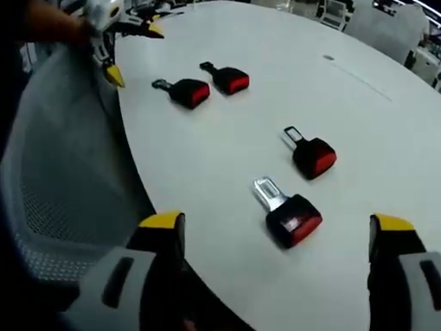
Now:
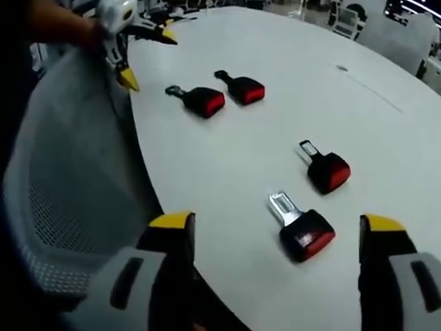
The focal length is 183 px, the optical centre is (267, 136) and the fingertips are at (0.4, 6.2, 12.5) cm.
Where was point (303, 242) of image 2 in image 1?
[290, 227]
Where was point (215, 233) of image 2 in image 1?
[203, 222]
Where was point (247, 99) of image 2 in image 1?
[232, 89]
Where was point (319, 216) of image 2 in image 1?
[305, 201]
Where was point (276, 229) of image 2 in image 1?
[262, 215]
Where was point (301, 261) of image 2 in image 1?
[289, 247]
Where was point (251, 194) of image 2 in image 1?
[236, 181]
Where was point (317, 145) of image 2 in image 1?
[302, 131]
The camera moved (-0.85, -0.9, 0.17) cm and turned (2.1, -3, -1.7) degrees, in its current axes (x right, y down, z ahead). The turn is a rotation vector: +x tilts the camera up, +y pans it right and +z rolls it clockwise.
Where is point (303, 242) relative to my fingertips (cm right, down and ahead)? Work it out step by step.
In image 1: (290, 227)
Lens distortion: too large to triangulate
Depth by eye ~ 16.2 cm
Right of the camera ~ 3.7 cm
Down from the camera ~ 10.9 cm
Offset = (right, down, depth) - fingertips = (3.7, 10.9, 16.2) - (0.4, 6.2, 12.5) = (3.3, 4.7, 3.7) cm
Between the fingers? no
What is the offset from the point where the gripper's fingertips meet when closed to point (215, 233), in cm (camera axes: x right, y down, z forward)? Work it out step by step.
In image 1: (203, 222)
Lens distortion: too large to triangulate
Depth by eye ~ 18.3 cm
Right of the camera ~ -6.0 cm
Down from the camera ~ 11.3 cm
Offset = (right, down, depth) - fingertips = (-6.0, 11.3, 18.3) - (0.4, 6.2, 12.5) = (-6.4, 5.1, 5.8) cm
Between the fingers? no
